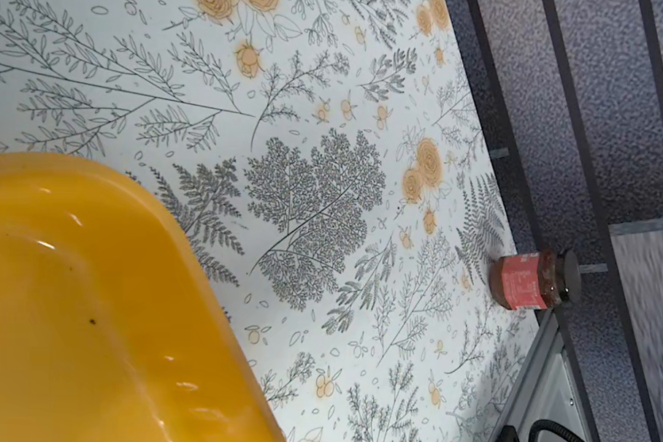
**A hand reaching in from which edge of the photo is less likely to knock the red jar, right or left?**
left

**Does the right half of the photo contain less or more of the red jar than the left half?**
more

